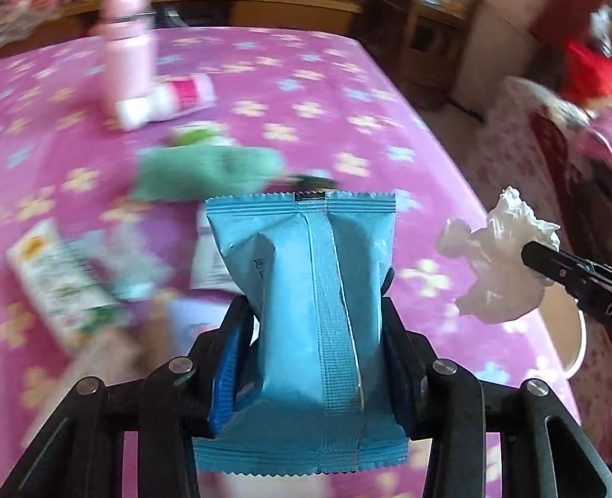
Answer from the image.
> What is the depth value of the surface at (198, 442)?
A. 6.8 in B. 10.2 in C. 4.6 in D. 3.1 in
D.
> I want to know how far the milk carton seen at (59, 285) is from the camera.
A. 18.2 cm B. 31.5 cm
A.
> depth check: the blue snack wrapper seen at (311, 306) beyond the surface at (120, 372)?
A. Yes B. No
B.
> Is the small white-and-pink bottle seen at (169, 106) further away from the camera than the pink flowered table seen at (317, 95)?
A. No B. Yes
A.
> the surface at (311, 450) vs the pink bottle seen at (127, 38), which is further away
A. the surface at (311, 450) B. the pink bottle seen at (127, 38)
B.
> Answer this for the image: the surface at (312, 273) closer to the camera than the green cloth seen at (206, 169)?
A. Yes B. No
A.
